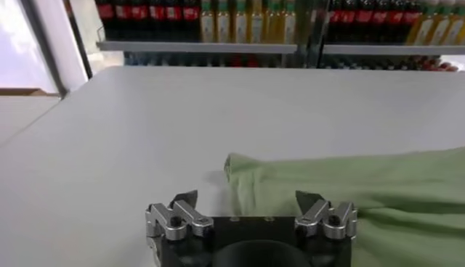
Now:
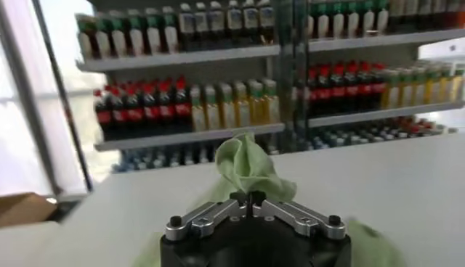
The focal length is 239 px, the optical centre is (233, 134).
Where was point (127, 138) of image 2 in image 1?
[130, 39]
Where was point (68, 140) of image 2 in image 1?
[70, 39]
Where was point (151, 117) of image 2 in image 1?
[156, 19]
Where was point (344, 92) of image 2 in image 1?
[370, 18]
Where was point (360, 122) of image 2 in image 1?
[378, 57]
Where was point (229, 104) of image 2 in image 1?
[241, 15]
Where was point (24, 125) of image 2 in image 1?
[21, 14]
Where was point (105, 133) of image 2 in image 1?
[107, 30]
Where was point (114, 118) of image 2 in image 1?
[116, 14]
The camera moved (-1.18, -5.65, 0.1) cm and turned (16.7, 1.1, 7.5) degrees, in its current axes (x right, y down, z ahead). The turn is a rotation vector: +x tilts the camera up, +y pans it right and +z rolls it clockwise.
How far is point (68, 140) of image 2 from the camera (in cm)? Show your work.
Same point in image 1: (70, 39)
Lens distortion: small
Without the rotation = (70, 39) rotated by (-16.7, -1.1, -7.5) degrees = (66, 133)
Shift in y = 133 − 140 = -7 px, too small to triangulate
Depth ≈ 174.7 cm
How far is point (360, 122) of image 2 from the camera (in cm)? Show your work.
Same point in image 1: (378, 57)
Lens distortion: small
Without the rotation = (378, 57) rotated by (-16.7, -1.1, -7.5) degrees = (358, 113)
Shift in y = 113 − 122 = -9 px, too small to triangulate
Depth ≈ 143.6 cm
